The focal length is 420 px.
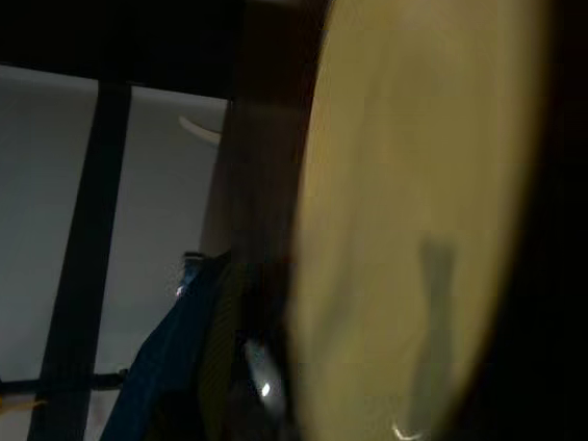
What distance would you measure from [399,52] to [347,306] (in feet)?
0.384

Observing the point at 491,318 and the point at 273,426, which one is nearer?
the point at 491,318

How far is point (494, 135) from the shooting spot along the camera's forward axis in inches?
4.77

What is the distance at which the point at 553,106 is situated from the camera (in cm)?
10.4

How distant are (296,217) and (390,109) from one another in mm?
126

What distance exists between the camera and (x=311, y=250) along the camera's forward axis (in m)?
0.257

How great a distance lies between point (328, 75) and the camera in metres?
0.239

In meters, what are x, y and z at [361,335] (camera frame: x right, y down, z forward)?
(0.030, 0.050, 0.187)

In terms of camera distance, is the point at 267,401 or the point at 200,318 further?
the point at 267,401

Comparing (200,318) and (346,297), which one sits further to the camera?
(346,297)

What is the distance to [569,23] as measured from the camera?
0.328ft

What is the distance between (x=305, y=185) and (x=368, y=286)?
103 mm

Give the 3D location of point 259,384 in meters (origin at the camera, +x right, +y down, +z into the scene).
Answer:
(-0.025, 0.118, 0.309)

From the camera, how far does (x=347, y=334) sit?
201 millimetres

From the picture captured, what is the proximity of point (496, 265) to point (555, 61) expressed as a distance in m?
0.056

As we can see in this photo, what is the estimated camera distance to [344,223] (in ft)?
0.712

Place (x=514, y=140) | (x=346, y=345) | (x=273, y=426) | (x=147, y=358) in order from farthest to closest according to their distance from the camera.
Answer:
(x=273, y=426)
(x=346, y=345)
(x=514, y=140)
(x=147, y=358)

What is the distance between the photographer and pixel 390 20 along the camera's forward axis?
175 millimetres

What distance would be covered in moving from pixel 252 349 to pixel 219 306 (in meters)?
0.259

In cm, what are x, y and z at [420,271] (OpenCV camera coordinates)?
(4.5, 1.8, 14.9)

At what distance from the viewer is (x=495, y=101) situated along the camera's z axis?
0.120 metres

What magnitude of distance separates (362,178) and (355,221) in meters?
0.021

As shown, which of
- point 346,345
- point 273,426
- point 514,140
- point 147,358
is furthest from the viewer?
point 273,426
